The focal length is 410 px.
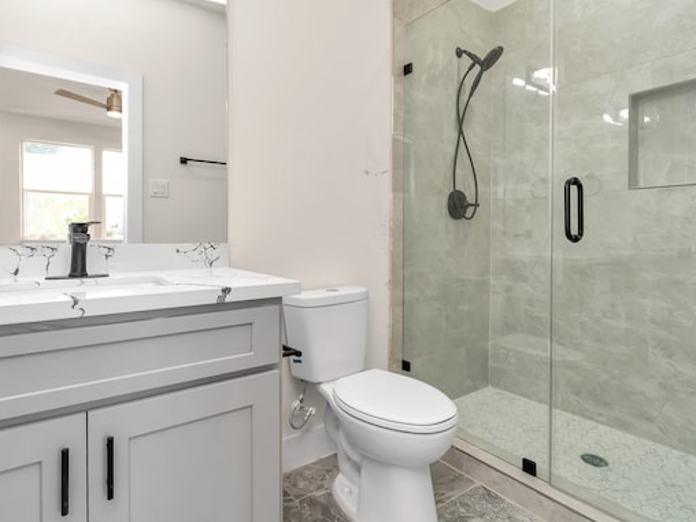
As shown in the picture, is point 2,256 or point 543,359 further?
point 543,359

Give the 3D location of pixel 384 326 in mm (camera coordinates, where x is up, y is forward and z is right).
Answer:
(-323, 2031, 177)

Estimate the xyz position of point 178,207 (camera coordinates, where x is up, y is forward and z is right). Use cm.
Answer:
(19, 143, -60)

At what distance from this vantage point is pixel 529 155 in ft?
6.87

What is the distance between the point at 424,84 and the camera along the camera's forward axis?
205 centimetres

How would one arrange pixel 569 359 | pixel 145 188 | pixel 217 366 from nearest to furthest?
1. pixel 217 366
2. pixel 145 188
3. pixel 569 359

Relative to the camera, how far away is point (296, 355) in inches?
59.5

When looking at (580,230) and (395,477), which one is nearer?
(395,477)

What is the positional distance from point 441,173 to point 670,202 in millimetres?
987

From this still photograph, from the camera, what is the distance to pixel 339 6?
5.88 feet

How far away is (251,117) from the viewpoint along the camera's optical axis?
5.13 ft

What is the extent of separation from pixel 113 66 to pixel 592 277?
2.19 m

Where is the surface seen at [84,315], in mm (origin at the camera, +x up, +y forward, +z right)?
(-103, 758, -496)

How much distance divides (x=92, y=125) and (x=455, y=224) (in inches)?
66.1

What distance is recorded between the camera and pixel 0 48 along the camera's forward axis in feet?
3.68

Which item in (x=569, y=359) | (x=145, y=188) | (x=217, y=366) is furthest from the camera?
(x=569, y=359)

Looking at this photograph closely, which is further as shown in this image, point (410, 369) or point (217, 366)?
point (410, 369)

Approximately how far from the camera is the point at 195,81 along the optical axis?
1447 millimetres

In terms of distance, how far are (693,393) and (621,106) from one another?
4.25 feet

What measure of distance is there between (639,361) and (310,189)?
1.68m

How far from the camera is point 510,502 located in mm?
1527

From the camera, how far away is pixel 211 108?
1473mm

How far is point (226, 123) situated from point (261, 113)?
16 cm
